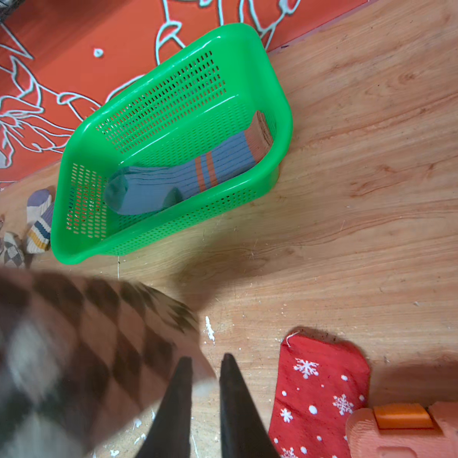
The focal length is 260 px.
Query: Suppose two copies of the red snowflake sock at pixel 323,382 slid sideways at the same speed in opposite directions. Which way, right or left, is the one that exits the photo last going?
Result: Left
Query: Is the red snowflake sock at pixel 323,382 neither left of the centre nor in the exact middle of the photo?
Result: Yes
